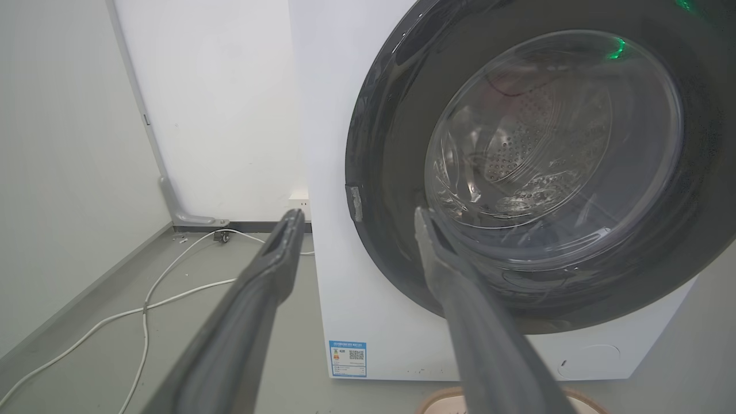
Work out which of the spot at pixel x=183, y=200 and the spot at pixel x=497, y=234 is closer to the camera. the spot at pixel x=497, y=234
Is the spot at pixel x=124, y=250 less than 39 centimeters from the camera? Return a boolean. false
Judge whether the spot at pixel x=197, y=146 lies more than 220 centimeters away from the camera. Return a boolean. false
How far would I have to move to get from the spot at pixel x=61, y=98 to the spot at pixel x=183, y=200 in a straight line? roughly 52.5 centimeters
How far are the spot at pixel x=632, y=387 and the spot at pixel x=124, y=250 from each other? roughly 141.4 centimeters
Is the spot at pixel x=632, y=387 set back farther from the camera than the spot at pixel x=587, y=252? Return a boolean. true
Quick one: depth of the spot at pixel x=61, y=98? roughly 68.2 centimeters
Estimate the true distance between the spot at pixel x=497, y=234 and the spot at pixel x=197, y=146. roughly 102.6 centimeters
